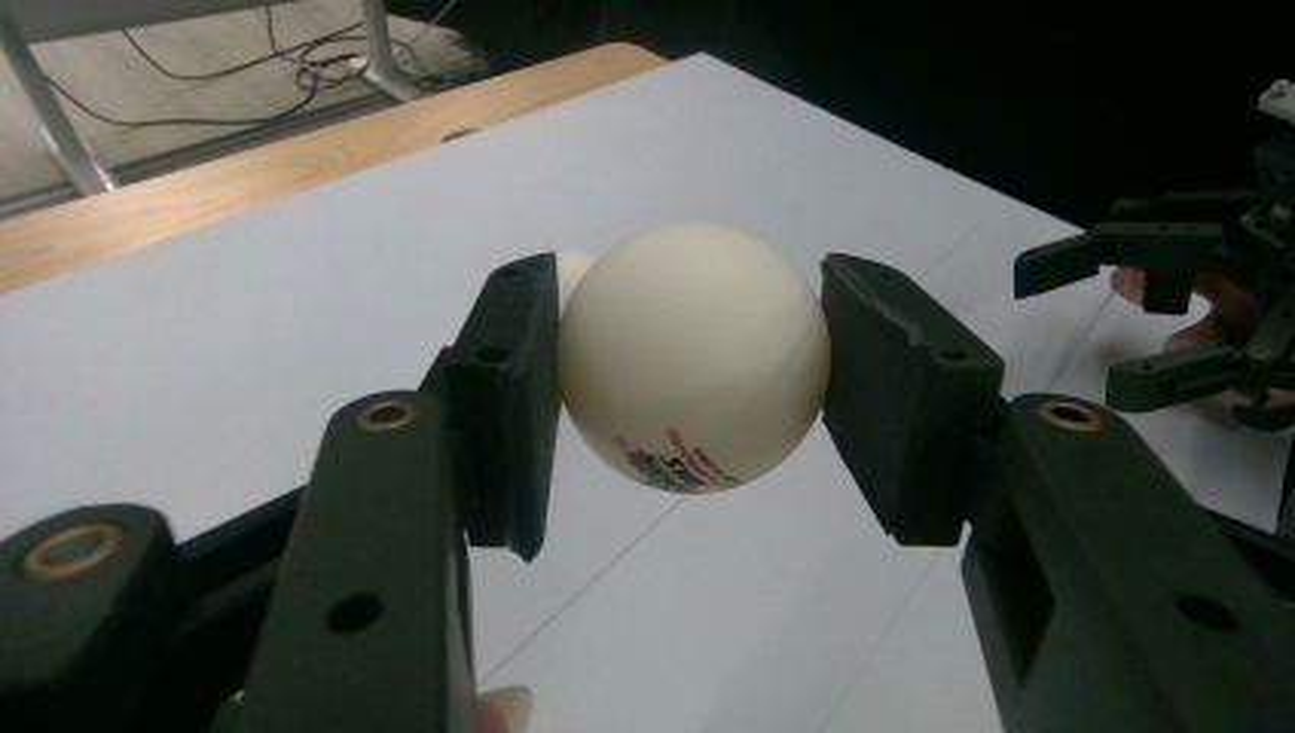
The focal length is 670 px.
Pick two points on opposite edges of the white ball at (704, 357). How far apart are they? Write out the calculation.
True size ≈ 4.3 cm
Opposite edges: (560, 357), (829, 357)
Size in pixels = 829 - 560 = 269 px
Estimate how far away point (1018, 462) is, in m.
0.072
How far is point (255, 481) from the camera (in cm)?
26.2
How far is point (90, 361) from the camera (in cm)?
29.4
